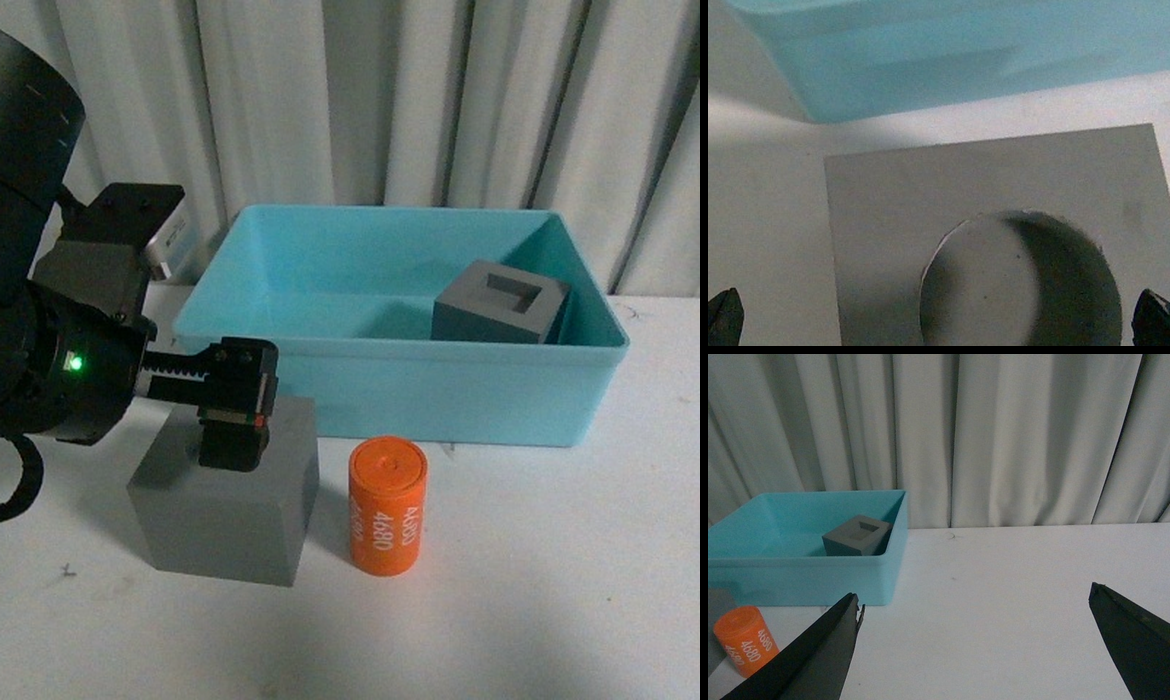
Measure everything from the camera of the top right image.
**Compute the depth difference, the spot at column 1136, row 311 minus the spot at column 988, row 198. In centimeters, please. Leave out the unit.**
-2.0

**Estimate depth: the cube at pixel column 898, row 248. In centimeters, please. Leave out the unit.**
11.8

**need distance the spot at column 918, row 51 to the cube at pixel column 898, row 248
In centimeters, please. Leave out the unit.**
6.2

